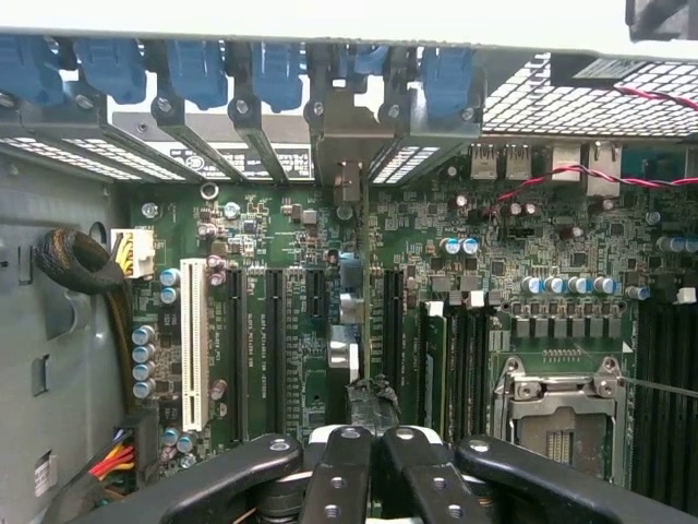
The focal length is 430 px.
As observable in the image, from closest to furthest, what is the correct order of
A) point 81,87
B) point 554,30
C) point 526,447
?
1. point 554,30
2. point 81,87
3. point 526,447

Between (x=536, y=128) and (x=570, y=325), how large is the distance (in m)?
0.109

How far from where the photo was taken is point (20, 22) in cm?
7.2

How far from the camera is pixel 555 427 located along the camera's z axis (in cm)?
23.5

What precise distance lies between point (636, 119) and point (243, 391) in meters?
0.218

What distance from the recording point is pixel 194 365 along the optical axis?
0.697ft

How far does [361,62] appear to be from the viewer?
10.7cm

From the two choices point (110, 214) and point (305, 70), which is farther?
point (110, 214)

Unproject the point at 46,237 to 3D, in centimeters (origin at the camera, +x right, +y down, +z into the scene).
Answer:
(-11.4, -1.1, 16.0)

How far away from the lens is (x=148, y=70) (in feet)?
0.356

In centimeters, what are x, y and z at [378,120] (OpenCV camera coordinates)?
(0.8, -4.0, 11.7)

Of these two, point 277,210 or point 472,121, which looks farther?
point 277,210

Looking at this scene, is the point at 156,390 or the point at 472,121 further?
the point at 156,390

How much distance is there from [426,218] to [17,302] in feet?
0.594

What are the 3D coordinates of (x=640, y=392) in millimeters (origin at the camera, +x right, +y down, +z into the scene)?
(165, 71, 239)

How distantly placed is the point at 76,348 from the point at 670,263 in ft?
1.002

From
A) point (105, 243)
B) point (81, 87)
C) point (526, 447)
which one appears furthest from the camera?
point (526, 447)

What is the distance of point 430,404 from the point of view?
0.710 ft

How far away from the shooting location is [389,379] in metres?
0.228

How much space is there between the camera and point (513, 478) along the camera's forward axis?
0.090 meters

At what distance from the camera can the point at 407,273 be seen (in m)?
0.229

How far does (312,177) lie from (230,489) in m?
0.161

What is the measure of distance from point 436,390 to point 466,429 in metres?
0.043
